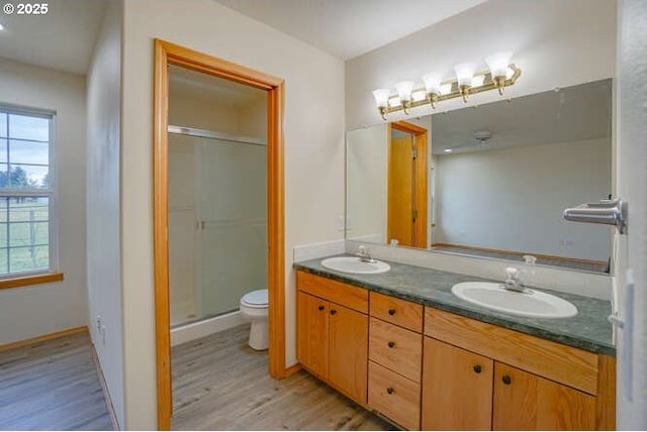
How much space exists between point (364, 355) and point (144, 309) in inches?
48.7

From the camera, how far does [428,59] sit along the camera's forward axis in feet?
6.63

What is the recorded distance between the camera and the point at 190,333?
2.77 meters

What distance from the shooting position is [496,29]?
67.4 inches

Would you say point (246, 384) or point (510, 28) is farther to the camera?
point (246, 384)

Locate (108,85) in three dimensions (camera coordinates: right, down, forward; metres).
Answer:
(-1.27, -0.77, 1.77)

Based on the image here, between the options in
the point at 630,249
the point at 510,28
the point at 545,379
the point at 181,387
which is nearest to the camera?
the point at 630,249

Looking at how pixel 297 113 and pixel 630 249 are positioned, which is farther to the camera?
pixel 297 113

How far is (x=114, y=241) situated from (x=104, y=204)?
0.45m

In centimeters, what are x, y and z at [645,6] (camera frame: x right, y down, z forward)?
(38, -25, 35)

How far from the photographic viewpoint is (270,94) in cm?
212

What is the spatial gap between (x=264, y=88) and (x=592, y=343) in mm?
2143

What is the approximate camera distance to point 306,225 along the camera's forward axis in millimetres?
2295

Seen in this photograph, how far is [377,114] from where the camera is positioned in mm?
2344

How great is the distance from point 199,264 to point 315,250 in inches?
63.4

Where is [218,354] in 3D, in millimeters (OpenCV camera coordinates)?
(-878, 1167, 2506)

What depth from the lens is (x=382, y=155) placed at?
237 centimetres

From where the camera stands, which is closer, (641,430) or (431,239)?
(641,430)

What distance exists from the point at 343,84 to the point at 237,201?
5.74ft

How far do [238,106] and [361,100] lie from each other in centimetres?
201

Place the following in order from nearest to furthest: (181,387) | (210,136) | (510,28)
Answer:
(510,28)
(181,387)
(210,136)

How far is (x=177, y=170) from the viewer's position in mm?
3275

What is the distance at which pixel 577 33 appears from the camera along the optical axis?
1463 millimetres
